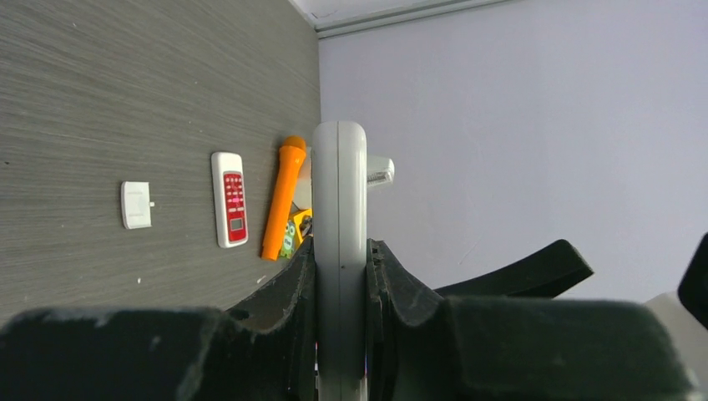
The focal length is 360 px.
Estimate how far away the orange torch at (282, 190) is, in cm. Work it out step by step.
Actual size ~ 23.3 cm
Endpoints: (265, 259), (296, 136)
Apparent size = sqrt((296 - 265)**2 + (259 - 136)**2) = 127 px
Depth = focal length * actual size / apparent size = 360 * 23.3 / 127 = 66.0 cm
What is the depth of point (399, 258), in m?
0.864
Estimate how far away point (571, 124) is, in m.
0.758
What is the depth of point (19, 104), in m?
0.286
